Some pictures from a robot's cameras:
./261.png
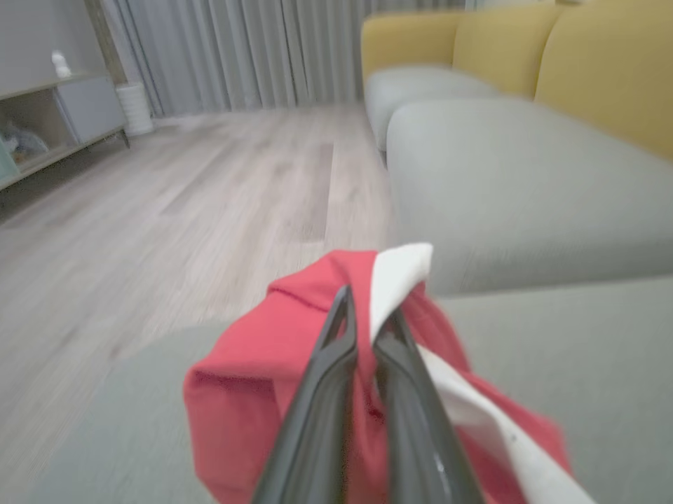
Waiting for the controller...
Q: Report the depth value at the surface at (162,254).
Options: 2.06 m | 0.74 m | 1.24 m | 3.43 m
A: 1.24 m
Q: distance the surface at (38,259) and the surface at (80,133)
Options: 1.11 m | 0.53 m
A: 1.11 m
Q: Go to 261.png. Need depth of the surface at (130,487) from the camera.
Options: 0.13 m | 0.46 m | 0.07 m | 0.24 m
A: 0.24 m
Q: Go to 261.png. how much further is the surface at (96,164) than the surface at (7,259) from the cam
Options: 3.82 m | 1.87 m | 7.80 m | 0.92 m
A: 0.92 m
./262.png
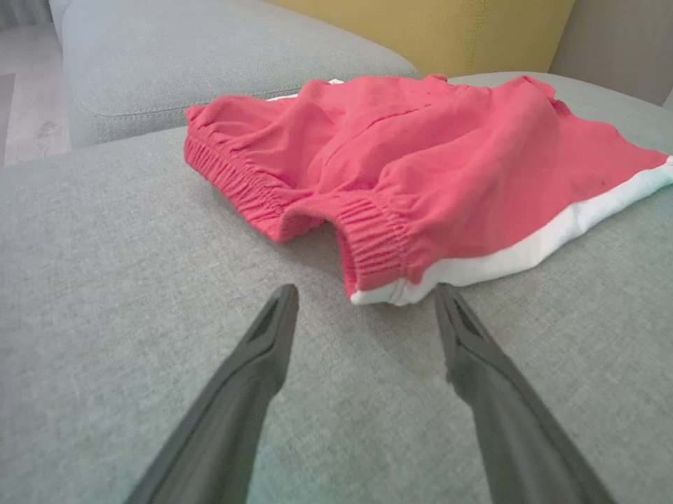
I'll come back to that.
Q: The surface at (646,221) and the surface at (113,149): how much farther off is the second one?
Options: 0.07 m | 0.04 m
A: 0.07 m
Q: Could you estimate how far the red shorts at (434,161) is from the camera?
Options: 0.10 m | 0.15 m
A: 0.15 m
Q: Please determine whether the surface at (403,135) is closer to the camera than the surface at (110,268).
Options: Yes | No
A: No
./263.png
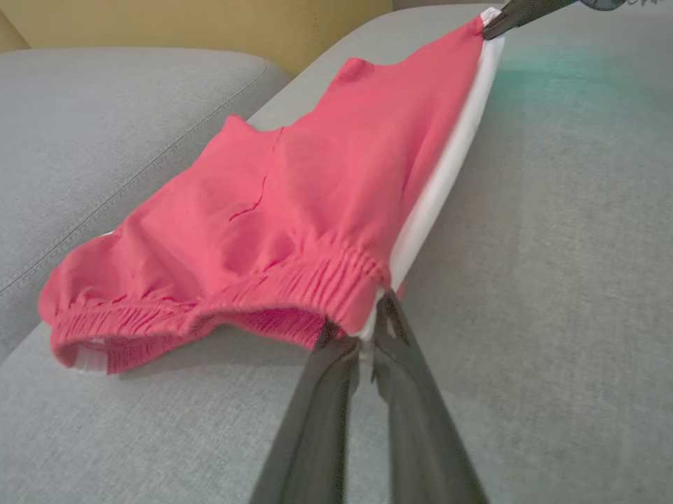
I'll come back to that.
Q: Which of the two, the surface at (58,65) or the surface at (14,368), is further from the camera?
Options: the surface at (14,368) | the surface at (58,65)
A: the surface at (58,65)
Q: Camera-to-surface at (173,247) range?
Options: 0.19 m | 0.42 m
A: 0.19 m
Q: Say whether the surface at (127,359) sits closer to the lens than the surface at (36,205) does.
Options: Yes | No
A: Yes
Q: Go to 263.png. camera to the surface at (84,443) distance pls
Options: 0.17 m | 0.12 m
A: 0.17 m
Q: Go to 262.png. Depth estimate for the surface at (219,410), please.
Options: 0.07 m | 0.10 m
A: 0.07 m
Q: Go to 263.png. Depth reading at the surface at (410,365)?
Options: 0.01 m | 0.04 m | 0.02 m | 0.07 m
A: 0.07 m
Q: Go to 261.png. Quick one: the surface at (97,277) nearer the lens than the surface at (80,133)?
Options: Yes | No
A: Yes
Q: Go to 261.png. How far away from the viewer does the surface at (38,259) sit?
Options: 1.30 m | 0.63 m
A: 1.30 m
